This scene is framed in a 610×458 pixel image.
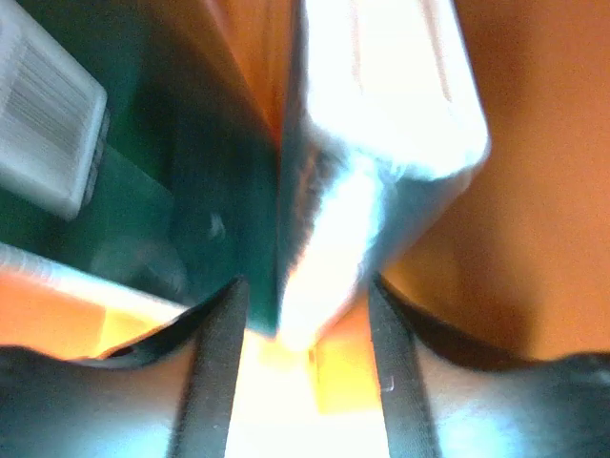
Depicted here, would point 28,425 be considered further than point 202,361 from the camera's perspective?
No

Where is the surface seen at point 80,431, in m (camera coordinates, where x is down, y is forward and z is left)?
(0.026, 0.048, 0.030)

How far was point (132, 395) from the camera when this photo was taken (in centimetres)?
5.5

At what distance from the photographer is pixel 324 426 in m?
0.239

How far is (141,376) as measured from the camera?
5.7 cm

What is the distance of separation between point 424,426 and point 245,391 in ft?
0.603

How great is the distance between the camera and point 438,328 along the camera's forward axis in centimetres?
8.8

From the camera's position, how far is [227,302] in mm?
112

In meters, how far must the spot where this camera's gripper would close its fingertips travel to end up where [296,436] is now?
0.140

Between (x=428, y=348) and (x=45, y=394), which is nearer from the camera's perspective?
(x=45, y=394)

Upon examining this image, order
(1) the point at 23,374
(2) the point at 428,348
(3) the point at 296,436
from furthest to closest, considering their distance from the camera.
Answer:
(3) the point at 296,436, (2) the point at 428,348, (1) the point at 23,374

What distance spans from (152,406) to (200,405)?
0.028m

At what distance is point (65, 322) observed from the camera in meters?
0.231

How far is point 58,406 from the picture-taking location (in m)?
0.044

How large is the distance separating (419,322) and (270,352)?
174 millimetres

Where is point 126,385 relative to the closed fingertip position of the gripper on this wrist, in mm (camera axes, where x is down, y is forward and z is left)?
(4, -97, 25)

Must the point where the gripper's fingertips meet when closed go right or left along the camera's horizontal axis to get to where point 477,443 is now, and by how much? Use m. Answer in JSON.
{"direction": "right", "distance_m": 0.028}

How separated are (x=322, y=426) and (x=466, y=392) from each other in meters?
0.211

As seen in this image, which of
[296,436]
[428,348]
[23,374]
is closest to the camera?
[23,374]

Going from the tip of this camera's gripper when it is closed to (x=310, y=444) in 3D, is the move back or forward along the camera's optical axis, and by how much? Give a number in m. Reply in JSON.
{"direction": "forward", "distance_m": 0.085}

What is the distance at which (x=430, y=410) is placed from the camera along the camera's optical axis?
0.071m

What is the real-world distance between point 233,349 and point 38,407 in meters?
0.081

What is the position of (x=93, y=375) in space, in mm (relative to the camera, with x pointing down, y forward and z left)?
(18, 45, 27)

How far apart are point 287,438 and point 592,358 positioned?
0.767 ft

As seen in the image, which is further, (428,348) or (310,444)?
(310,444)

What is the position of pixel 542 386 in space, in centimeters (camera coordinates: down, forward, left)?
(1.8, 4.2, -2.6)

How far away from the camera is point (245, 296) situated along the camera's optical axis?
5.71 inches
